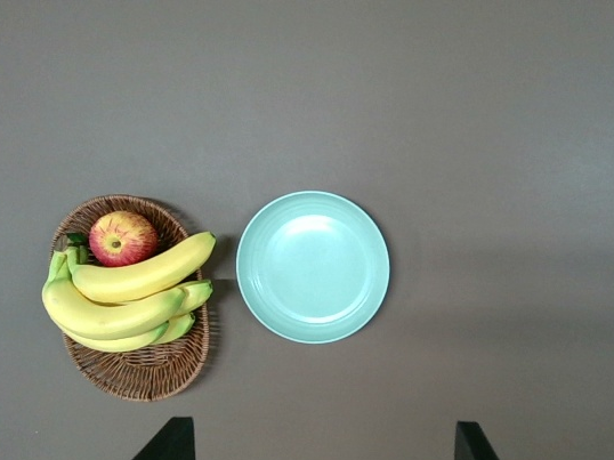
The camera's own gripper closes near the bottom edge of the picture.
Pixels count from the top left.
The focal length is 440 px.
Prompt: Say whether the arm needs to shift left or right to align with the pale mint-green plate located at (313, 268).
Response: left

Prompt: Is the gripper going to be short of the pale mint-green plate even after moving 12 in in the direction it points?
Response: yes

